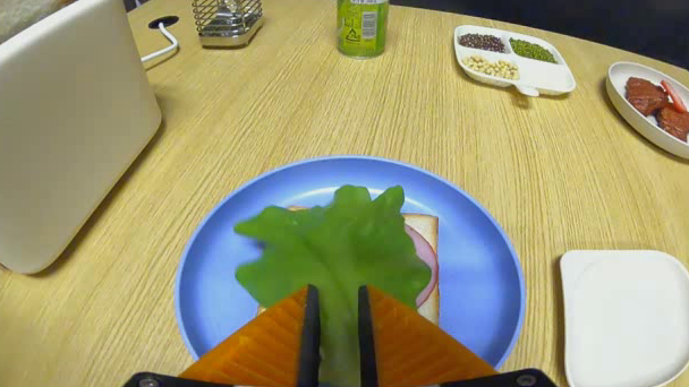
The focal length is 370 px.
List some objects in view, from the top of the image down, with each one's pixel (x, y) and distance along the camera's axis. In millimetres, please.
white divided tray: [536, 78]; 418 mm
brown meat piece: [647, 97]; 369 mm
sandwich bread with ham: [423, 229]; 233 mm

